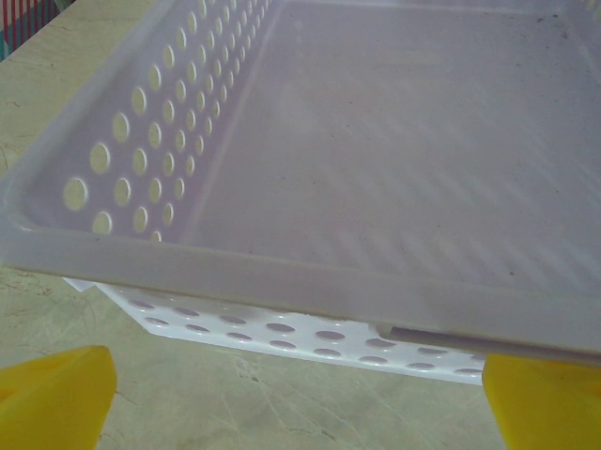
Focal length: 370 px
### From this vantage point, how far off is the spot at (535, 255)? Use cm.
About 16.4 cm.

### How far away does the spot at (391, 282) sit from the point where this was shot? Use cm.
About 7.5 cm.

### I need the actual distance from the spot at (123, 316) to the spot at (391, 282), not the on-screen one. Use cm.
About 12.3 cm.

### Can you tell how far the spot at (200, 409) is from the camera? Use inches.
About 5.2 in.

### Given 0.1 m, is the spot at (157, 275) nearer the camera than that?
Yes.

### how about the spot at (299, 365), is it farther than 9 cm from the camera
Yes.

